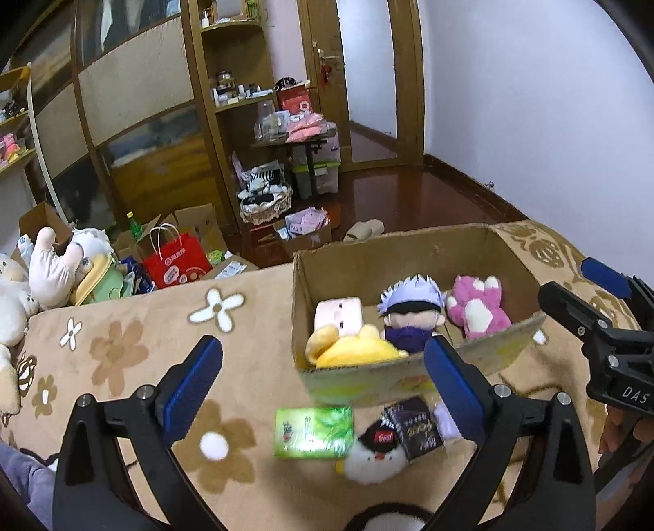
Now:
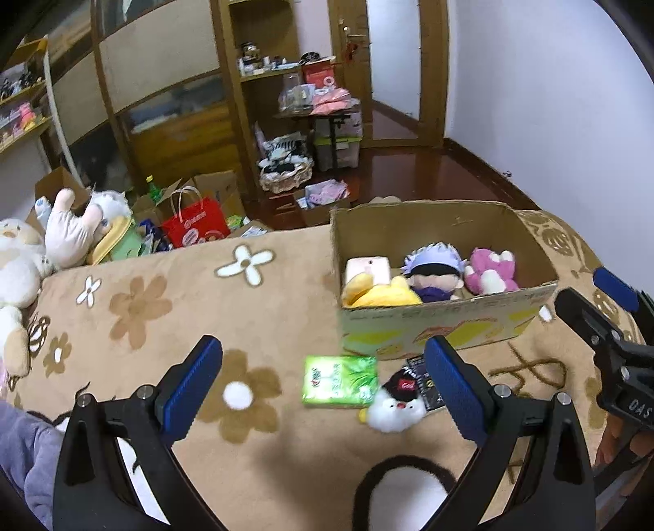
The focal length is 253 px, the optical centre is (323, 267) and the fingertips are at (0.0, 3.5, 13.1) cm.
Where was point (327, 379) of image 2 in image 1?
[299, 433]
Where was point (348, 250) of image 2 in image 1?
[316, 294]
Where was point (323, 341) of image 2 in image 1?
[297, 390]
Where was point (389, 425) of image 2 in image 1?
[368, 476]
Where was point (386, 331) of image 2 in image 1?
[355, 386]
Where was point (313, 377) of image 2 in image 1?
[285, 432]
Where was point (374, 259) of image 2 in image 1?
[344, 302]
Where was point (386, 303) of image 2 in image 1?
[350, 361]
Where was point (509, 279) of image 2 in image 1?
[496, 308]
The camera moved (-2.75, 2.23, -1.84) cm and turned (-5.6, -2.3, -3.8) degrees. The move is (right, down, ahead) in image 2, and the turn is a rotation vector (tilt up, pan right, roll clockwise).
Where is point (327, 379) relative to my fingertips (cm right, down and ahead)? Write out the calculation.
In image 1: (299, 433)
Lens distortion: too large to triangulate
Depth by eye ≈ 22.6 cm
Right of the camera ≈ 0.4 cm
Down from the camera ≈ 10.9 cm
Offset = (right, down, depth) − fingertips = (0.4, 10.9, 22.6) − (0.0, 3.5, 13.1) = (0.4, 7.4, 9.5) cm
Between the fingers? no
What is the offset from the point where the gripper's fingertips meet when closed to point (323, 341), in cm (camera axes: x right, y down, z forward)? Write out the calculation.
In image 1: (297, 390)
Lens distortion: too large to triangulate
Depth by eye ≈ 28.9 cm
Right of the camera ≈ 0.0 cm
Down from the camera ≈ 8.8 cm
Offset = (right, down, depth) − fingertips = (0.0, 8.8, 28.9) − (0.0, 3.5, 13.1) = (0.0, 5.3, 15.8) cm
Between the fingers? no
